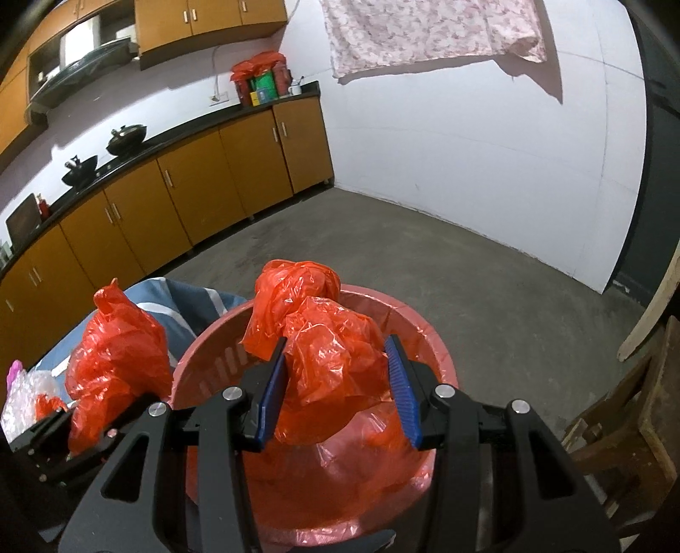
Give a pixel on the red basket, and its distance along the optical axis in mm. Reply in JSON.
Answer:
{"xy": [429, 336], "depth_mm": 224}

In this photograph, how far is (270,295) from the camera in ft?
0.407

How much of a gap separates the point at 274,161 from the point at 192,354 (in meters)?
1.624

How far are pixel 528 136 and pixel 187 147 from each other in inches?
67.47

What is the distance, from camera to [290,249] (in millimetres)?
1376

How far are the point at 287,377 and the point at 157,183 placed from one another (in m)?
1.614

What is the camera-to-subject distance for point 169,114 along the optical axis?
138.6cm

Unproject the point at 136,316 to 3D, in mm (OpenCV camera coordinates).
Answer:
(-131, 26, 129)

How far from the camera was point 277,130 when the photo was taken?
1.501 meters

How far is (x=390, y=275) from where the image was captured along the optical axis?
1072mm

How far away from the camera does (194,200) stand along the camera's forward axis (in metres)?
1.384

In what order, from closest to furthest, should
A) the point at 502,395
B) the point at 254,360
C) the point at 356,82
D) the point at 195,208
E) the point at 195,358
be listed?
1. the point at 195,358
2. the point at 254,360
3. the point at 502,395
4. the point at 356,82
5. the point at 195,208

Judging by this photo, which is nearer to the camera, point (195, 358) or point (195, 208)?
point (195, 358)

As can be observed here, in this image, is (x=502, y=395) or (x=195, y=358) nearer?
(x=195, y=358)

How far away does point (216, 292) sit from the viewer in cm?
60.6

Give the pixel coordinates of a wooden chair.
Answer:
(629,417)

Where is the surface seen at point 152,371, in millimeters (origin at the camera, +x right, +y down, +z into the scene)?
(-109, 55, 117)

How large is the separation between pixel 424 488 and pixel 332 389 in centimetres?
11.5

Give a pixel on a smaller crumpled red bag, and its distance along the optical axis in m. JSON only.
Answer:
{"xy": [327, 340], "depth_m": 0.100}

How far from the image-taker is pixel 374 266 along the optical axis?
3.739 feet
